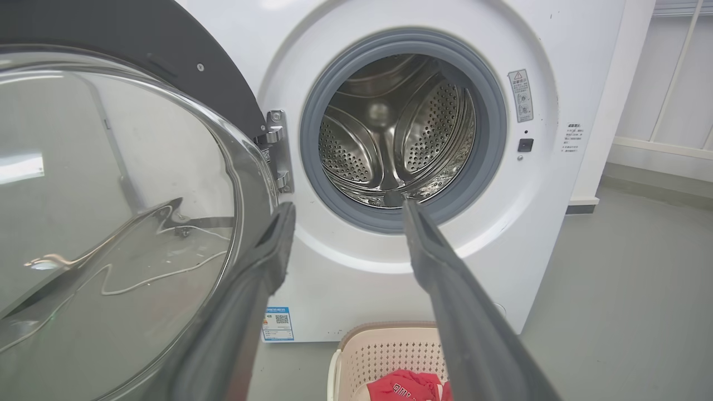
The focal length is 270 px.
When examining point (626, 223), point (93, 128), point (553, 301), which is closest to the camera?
point (93, 128)

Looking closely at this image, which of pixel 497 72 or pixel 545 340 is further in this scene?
pixel 545 340

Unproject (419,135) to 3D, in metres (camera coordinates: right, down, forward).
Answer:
(0.204, -0.176, 0.836)

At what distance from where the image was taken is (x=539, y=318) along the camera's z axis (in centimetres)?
70.7

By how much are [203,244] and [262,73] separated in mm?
253

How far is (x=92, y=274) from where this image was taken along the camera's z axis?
230 millimetres

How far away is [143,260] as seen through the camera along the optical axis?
26.5 cm

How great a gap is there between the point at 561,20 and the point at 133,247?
1.926 feet

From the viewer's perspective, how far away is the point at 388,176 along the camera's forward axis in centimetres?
89.3

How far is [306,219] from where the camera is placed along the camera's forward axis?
516mm

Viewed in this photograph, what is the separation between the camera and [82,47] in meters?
0.20

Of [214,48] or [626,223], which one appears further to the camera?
[626,223]

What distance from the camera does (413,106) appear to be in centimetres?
80.0

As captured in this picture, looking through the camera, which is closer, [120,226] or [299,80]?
[120,226]

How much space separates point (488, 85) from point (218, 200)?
41.3 cm

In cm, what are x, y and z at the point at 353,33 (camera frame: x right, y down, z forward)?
(0.1, -23.1, 39.3)

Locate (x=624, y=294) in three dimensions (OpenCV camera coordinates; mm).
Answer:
(795, 299, 759)

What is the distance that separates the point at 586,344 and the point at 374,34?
837mm

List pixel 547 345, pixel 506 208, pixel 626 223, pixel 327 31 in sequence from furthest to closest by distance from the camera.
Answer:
pixel 626 223 → pixel 547 345 → pixel 506 208 → pixel 327 31

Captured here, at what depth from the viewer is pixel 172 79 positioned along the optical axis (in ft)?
0.86

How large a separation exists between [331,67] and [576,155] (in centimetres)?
42.5

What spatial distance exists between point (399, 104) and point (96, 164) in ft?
2.35

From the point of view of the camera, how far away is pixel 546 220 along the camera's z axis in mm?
496
